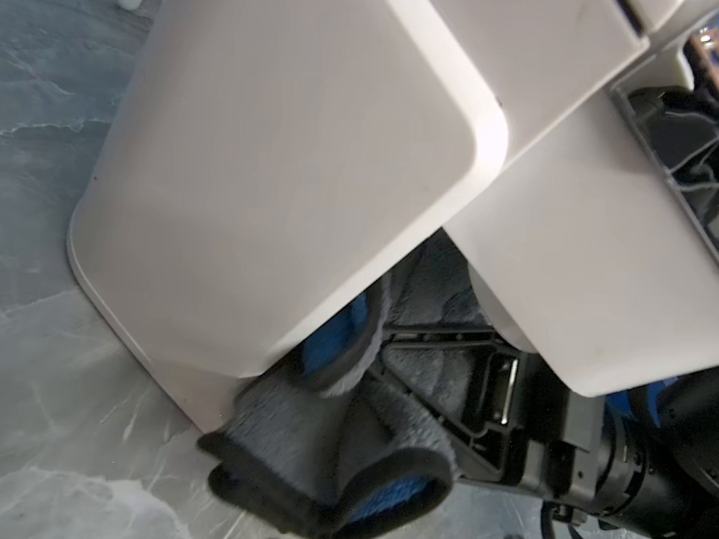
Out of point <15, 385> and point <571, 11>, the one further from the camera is point <15, 385>.
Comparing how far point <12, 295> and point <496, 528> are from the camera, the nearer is point <12, 295>.
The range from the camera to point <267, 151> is 130 mm.
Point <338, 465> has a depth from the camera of 173 mm.
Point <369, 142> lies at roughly 114 mm from the camera.
